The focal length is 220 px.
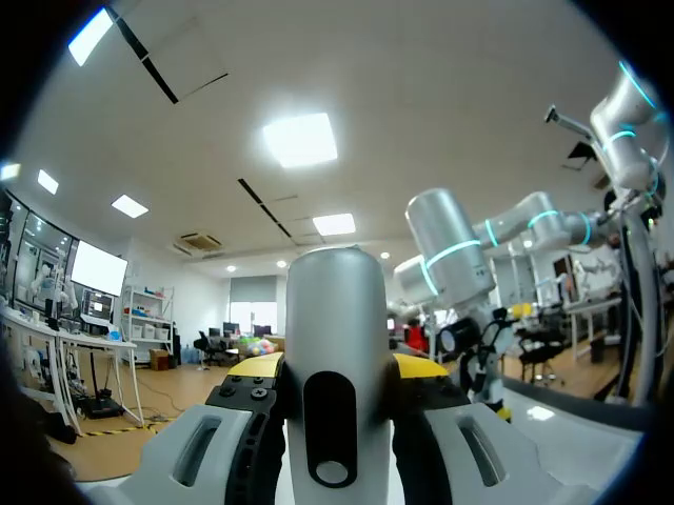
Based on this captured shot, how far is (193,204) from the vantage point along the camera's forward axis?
262.0 cm

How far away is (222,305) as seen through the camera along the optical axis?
5.666 meters

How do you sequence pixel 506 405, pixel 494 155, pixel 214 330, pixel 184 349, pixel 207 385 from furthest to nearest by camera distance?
pixel 214 330
pixel 184 349
pixel 207 385
pixel 494 155
pixel 506 405

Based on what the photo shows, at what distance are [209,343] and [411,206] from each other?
18.106ft

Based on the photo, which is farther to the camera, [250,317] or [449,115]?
[250,317]

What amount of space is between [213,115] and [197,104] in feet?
0.652

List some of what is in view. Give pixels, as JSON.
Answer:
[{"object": "probe", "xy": [334, 347]}]

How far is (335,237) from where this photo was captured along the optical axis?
13.452 ft

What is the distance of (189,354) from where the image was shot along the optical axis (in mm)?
4099

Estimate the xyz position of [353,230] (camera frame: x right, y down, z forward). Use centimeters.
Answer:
(19.4, -51.7, 393.2)

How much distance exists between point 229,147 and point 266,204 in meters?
1.147

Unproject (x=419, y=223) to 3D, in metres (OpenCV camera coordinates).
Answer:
(0.124, -0.059, 0.341)

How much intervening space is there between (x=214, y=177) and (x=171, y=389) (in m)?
2.906

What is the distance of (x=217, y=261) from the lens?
15.190 feet

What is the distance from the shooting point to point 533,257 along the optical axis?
4023 millimetres

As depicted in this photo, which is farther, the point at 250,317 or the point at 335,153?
the point at 250,317

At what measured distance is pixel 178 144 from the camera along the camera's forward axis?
1.588 m

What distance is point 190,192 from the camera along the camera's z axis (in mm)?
2339
